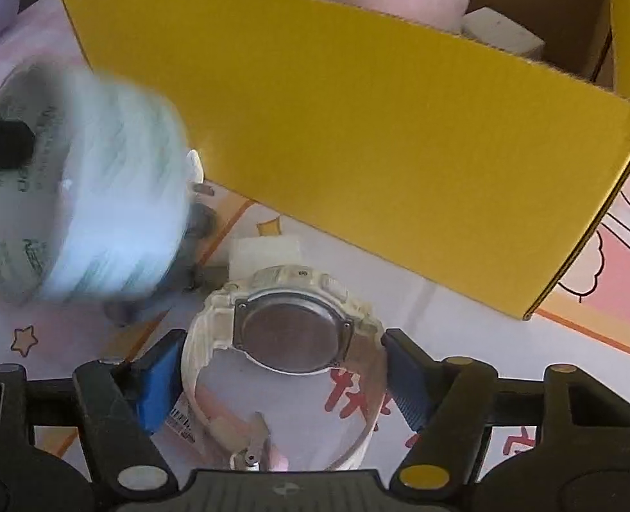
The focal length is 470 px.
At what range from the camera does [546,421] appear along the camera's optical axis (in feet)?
0.228

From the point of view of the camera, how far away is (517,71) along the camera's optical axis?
10.8cm

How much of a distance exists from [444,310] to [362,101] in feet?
0.325

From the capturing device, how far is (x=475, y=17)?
0.274 m

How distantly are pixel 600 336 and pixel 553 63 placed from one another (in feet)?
0.662

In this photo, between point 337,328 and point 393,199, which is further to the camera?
point 393,199

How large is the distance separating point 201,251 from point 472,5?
0.249 m

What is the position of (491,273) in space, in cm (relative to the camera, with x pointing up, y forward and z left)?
(-0.8, 18.0, -7.0)

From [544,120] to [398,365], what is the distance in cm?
7.6

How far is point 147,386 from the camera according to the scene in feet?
0.336

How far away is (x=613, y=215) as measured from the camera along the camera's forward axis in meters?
0.224

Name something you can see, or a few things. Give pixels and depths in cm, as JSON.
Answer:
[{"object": "white wristwatch", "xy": [285, 330], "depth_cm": 14.3}, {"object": "white block", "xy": [501, 31], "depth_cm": 26.4}]

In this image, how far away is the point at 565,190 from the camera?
0.129 metres

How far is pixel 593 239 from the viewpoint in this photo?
0.217 meters

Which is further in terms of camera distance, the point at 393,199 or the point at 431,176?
the point at 393,199

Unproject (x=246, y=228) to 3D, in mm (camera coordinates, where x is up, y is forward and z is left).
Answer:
(13, 226, 33)

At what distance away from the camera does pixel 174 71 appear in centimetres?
18.2

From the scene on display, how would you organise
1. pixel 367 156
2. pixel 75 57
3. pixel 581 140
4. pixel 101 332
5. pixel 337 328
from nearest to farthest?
pixel 581 140 < pixel 337 328 < pixel 367 156 < pixel 101 332 < pixel 75 57
